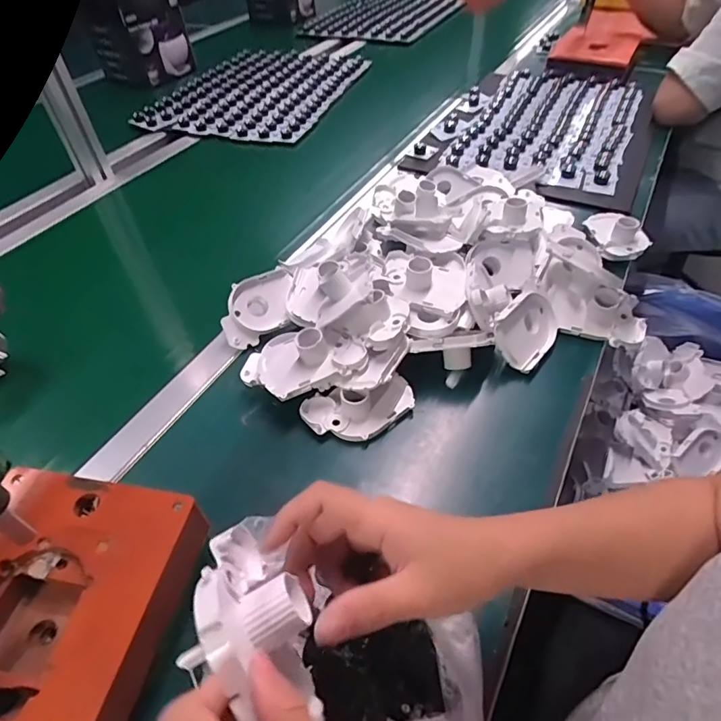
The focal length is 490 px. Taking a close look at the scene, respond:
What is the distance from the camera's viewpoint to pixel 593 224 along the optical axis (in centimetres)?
64.0

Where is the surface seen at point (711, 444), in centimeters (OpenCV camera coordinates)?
(50.6, 12.1, 70.0)

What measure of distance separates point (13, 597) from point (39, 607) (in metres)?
0.018

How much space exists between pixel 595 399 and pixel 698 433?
14.3 centimetres

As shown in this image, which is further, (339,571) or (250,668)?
(339,571)

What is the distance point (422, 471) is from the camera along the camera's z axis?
427mm

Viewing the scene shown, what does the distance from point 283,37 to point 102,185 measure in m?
0.785

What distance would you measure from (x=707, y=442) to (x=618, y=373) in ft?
0.496

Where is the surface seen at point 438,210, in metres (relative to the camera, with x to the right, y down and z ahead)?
(0.095, -0.183, 0.594)

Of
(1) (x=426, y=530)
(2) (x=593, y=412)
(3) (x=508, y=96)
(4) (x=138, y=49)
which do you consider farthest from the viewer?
(4) (x=138, y=49)

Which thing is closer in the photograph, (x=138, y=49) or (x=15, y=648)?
(x=15, y=648)

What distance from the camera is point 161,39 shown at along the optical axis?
1054mm

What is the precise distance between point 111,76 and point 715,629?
1382mm

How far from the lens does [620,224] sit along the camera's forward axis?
1.992 feet

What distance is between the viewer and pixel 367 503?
253mm

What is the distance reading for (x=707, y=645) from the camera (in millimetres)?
229

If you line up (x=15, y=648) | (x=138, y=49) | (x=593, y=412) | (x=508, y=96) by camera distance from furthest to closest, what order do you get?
(x=138, y=49) → (x=508, y=96) → (x=593, y=412) → (x=15, y=648)

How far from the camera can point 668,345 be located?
79.2cm

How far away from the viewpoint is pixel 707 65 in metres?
0.743

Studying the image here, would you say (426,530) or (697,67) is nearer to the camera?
(426,530)

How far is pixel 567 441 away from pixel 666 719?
0.782 feet

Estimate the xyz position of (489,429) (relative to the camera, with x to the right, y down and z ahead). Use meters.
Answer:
(0.122, 0.065, 0.461)

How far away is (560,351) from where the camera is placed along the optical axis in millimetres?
514
